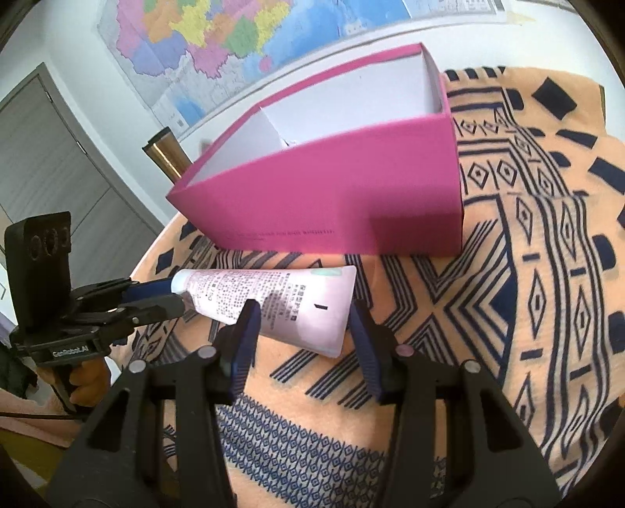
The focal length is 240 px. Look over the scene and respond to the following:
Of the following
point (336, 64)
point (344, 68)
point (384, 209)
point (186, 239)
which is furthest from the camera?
point (186, 239)

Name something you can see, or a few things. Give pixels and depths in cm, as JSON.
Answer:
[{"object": "tube", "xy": [281, 296], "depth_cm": 13.2}, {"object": "box", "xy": [351, 195], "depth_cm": 14.1}, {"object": "gold cylinder", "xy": [166, 156], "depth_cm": 45.8}]

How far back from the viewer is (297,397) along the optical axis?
13.6 cm

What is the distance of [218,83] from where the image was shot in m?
0.43

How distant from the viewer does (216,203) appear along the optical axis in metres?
0.21

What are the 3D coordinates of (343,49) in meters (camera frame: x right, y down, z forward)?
(0.063, -0.306, 0.280)

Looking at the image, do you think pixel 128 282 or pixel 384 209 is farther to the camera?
pixel 128 282

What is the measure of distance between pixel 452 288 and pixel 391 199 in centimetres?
7.1

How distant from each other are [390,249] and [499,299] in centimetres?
8.9

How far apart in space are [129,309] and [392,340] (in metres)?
0.16

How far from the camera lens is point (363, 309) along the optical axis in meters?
0.11

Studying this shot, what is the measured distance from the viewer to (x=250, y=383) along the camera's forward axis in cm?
15.8

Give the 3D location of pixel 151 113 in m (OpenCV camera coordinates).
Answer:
(-0.511, -0.445, 0.602)

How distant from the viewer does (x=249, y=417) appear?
13.8 cm

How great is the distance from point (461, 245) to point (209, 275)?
0.588 ft

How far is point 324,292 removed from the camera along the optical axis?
0.415 ft

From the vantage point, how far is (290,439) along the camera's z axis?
0.12m

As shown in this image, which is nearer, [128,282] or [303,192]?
[303,192]
